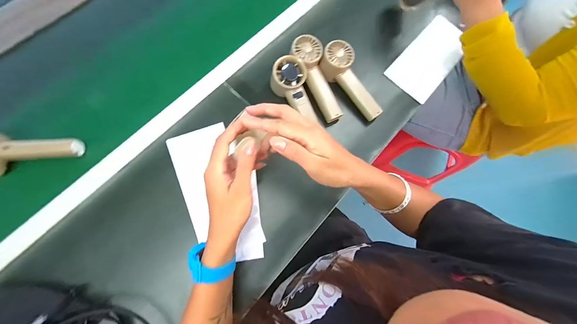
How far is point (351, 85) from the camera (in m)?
0.453
